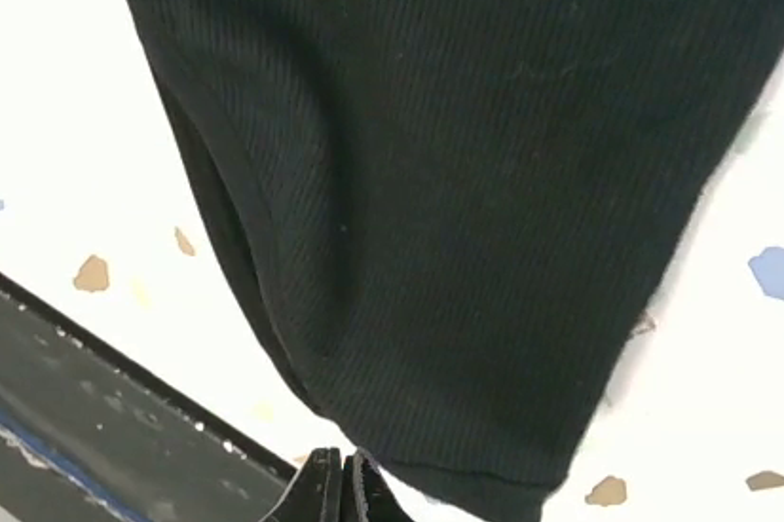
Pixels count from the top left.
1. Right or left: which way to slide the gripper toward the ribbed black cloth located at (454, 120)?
Right
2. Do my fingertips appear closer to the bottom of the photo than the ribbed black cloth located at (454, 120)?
Yes
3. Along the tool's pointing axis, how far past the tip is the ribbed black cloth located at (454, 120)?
Roughly 2.3 inches
